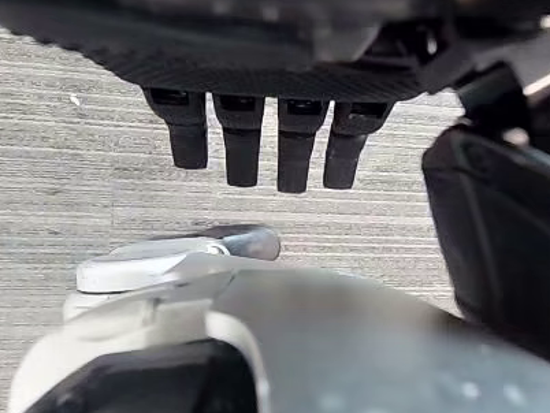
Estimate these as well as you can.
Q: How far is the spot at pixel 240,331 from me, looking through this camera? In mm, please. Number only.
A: 69
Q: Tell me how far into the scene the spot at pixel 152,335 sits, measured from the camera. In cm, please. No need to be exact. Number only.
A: 8
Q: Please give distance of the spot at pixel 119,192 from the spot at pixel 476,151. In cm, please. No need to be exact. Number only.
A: 64
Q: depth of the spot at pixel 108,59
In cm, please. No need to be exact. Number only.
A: 8
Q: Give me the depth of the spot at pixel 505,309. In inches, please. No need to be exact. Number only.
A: 3
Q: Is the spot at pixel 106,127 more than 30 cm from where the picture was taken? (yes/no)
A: Yes
